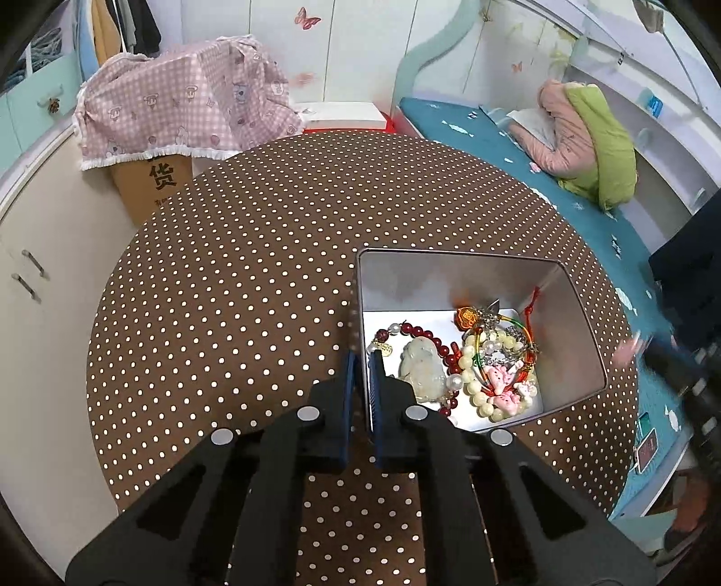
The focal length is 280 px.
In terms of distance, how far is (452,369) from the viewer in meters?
0.170

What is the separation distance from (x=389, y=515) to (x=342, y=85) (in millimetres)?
1603

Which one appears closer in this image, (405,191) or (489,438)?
(489,438)

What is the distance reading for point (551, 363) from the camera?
0.158 metres

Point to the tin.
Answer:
(361, 288)

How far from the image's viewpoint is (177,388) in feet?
0.481

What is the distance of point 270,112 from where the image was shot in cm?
96.3

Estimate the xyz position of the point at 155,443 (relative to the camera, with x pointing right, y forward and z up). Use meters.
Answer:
(-0.135, 0.122, -0.100)

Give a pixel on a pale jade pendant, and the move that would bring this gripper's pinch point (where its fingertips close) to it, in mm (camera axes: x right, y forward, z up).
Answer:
(420, 368), offset (38, 36, -14)

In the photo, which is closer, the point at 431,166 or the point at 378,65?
the point at 431,166

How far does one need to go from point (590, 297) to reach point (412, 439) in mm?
292

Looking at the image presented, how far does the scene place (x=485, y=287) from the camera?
0.174 metres

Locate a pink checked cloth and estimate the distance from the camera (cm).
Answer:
(180, 113), 53.7 cm

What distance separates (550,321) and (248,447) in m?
0.195

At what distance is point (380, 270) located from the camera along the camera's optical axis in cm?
15.4

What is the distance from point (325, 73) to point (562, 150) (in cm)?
120.3

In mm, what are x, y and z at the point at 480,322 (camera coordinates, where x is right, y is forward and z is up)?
(87, 187, -24)

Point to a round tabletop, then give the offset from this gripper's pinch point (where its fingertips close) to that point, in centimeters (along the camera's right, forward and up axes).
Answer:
(253, 271), offset (-8.4, 7.5, 5.0)

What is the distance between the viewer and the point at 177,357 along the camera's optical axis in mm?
159

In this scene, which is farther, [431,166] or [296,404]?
[431,166]

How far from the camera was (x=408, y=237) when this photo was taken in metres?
0.242
